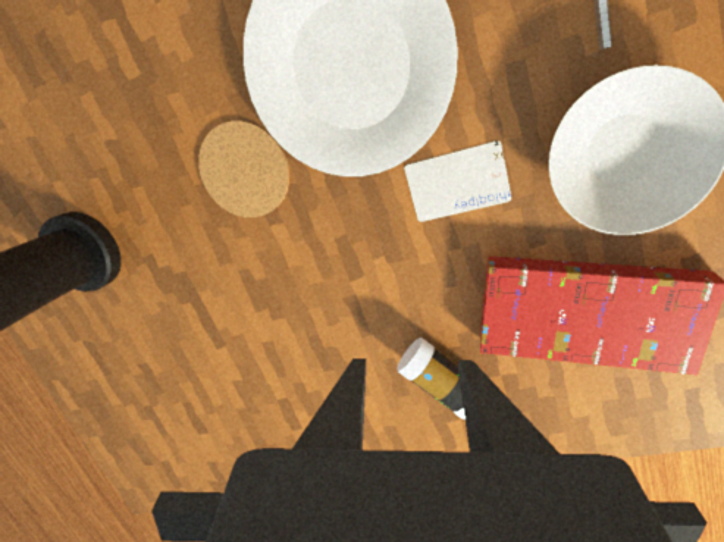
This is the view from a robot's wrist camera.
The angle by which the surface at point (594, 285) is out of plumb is 90 deg.
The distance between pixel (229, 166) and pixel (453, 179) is 0.22 m.
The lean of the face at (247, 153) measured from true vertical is 90 deg.
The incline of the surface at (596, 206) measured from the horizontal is 45 deg.
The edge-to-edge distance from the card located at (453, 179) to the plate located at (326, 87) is 0.02 m.
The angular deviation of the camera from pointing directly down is 26 deg.
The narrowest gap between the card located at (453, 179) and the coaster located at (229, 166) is 0.11 m.
